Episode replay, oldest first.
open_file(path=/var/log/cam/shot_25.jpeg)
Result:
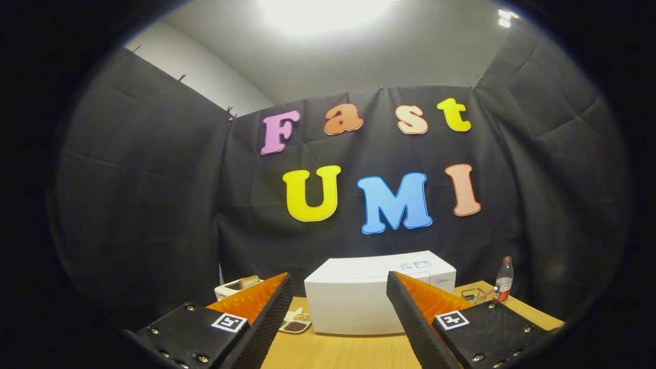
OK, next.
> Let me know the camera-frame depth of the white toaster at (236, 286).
528 millimeters
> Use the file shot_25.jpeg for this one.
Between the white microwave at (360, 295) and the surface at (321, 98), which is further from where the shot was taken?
the surface at (321, 98)
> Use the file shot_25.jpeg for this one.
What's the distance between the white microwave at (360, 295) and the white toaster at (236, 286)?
430 millimeters
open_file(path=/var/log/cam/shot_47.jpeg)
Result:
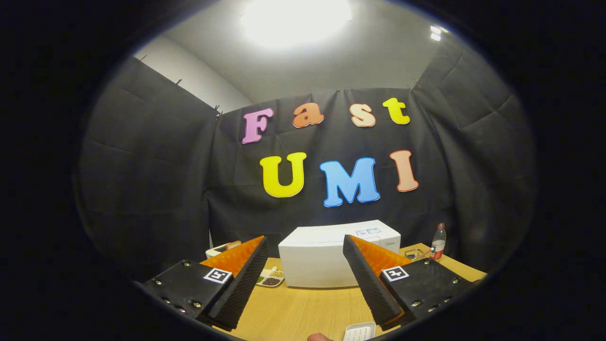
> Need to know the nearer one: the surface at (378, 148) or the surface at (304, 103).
the surface at (378, 148)
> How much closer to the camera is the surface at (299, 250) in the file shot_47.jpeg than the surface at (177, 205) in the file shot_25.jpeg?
325 millimeters
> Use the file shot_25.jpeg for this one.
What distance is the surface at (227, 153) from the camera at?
1134 millimeters
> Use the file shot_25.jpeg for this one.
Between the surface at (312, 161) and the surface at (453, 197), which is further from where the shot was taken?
the surface at (312, 161)
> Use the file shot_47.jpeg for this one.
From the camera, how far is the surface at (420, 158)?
805 millimeters
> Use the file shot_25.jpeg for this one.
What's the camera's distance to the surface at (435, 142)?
909 millimeters
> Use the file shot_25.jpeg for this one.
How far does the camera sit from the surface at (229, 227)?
967 millimeters
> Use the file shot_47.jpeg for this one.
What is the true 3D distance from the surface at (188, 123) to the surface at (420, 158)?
1635 millimeters
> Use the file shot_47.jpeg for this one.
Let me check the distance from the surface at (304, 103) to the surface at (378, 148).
680 millimeters
